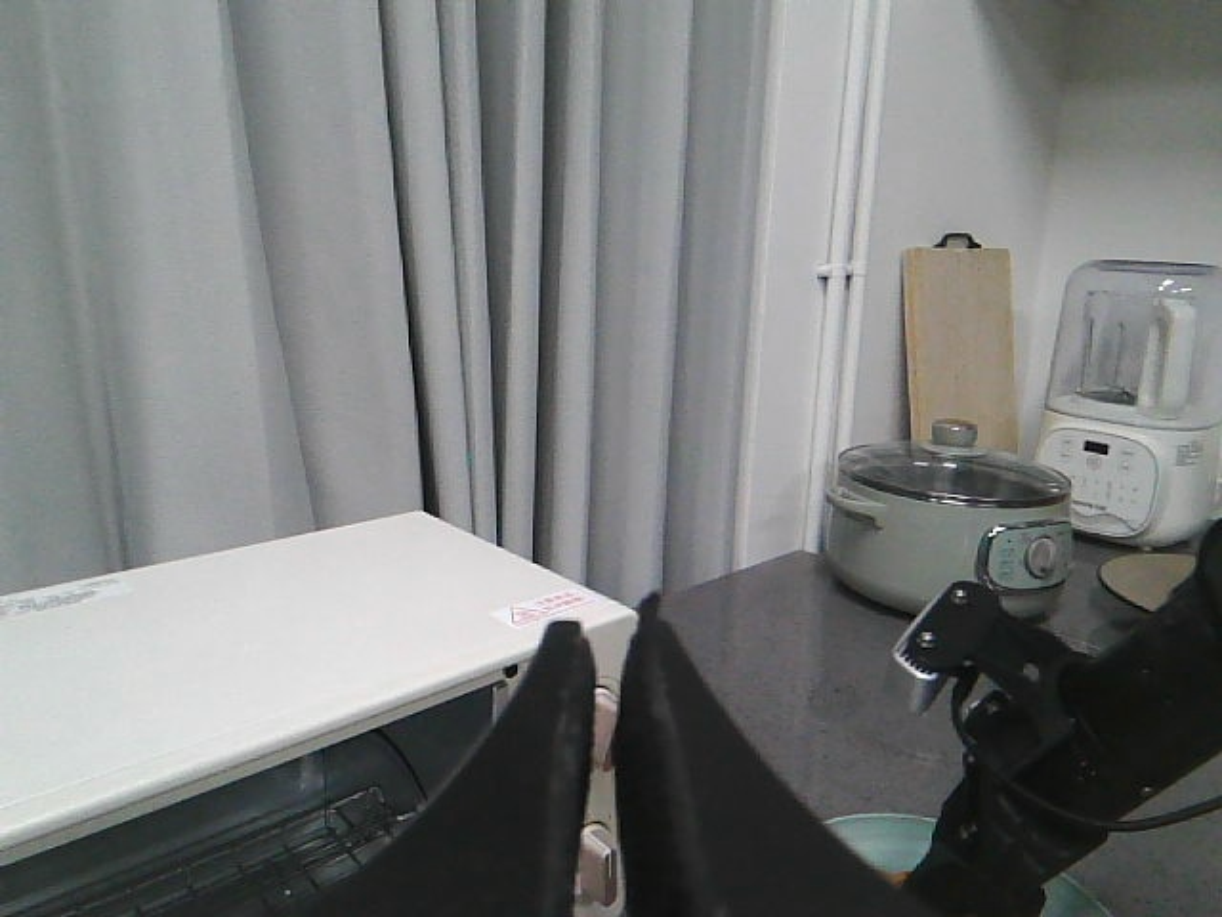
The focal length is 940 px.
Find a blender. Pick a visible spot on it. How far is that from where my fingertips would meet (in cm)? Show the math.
Where the fingertips would meet: pixel (608, 688), depth ≈ 11.6 cm
Blender: pixel (1131, 404), depth ≈ 121.6 cm
Forward = object depth - fingertip depth = 121.6 - 11.6 = 110.0 cm
Right of the fingertips ≈ 66.5 cm
Down from the fingertips ≈ -5.4 cm
Total distance = √(forward² + right² + down²) = √(110.0² + 66.5² + (-5.4)²) = 128.7 cm
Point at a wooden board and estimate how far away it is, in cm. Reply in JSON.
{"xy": [961, 342], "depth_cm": 128.8}
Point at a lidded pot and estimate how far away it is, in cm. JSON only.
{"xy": [946, 518], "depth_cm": 90.6}
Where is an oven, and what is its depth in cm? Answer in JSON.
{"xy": [249, 652], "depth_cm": 40.8}
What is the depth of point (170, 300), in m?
0.620
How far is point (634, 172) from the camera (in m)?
0.925
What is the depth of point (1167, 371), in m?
1.169
